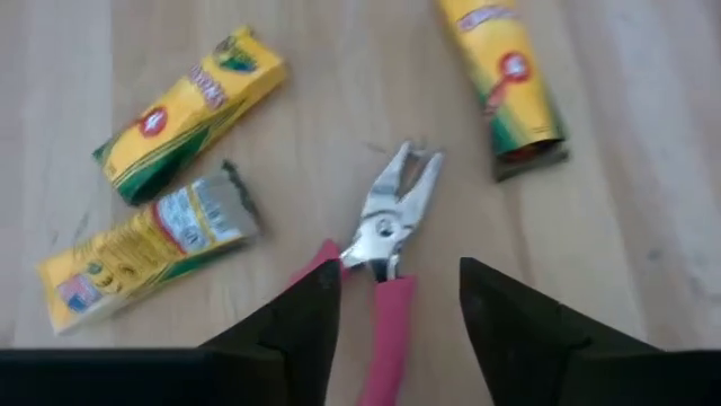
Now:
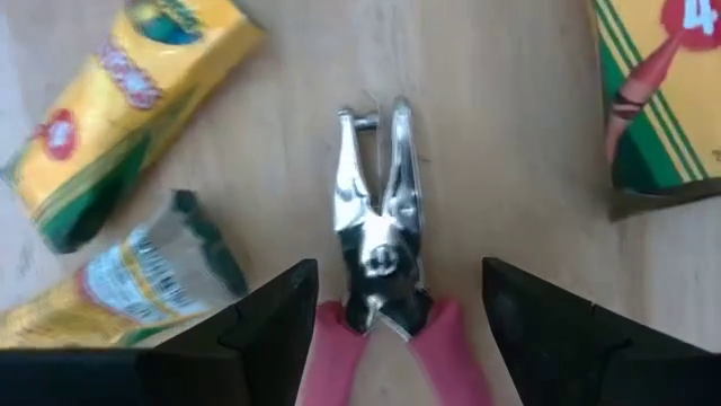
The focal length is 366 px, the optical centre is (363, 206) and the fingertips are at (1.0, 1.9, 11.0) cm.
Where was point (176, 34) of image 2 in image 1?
[241, 67]
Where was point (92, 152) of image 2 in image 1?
[173, 133]
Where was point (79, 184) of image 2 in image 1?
[159, 153]
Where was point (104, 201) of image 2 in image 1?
[168, 170]
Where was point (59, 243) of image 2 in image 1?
[131, 195]
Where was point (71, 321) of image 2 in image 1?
[136, 245]
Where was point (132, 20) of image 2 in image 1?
[214, 58]
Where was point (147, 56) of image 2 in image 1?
[221, 77]
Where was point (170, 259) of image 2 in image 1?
[219, 198]
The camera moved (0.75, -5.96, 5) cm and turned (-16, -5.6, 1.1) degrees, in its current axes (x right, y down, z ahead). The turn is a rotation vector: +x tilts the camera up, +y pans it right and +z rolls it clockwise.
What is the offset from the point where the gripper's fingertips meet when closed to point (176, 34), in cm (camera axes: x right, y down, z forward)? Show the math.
In image 1: (241, 67)
Lens distortion: small
With the camera's turn undone = (241, 67) rotated by (16, 5.6, -1.1) degrees = (260, -58)
Shift in y = -58 - 34 = -92 px
Pixels from centre = -58 - 206 = -264 px
Depth = (focal length * move down - pixels from centre * move ahead) / shift = (366 * (-5.96) - (-264) * 5) / (-92) = (-2181.36 - (-1320)) / (-92) = -861.36 / (-92) = 9.4 cm
Right of the camera = (x - centre x) * depth / focal length = (176 - 363) * 9.4 / 366 = -4.8 cm
Down from the camera = (y - centre y) * depth / focal length = (34 - 206) * 9.4 / 366 = -4.4 cm
Offset = (right, down, depth) - fingertips = (-4.8, -4.4, 9.4) - (1.0, 1.9, 11.0) = (-5.8, -6.3, -1.6) cm
Between the fingers? no
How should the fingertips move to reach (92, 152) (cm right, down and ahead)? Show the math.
In image 1: (173, 133)
Lens distortion: small
With the camera's turn undone = (173, 133) rotated by (16, 5.6, -1.1) degrees = (198, 27)
Shift in y = 27 - 152 = -125 px
Pixels from centre = 27 - 206 = -179 px
Depth = (focal length * move down - pixels from centre * move ahead) / shift = (366 * (-5.96) - (-179) * 5) / (-125) = (-2181.36 - (-895)) / (-125) = -1286.36 / (-125) = 10.3 cm
Right of the camera = (x - centre x) * depth / focal length = (92 - 363) * 10.3 / 366 = -7.6 cm
Down from the camera = (y - centre y) * depth / focal length = (152 - 206) * 10.3 / 366 = -1.5 cm
Offset = (right, down, depth) - fingertips = (-7.6, -1.5, 10.3) - (1.0, 1.9, 11.0) = (-8.6, -3.4, -0.7) cm
Between the fingers? no
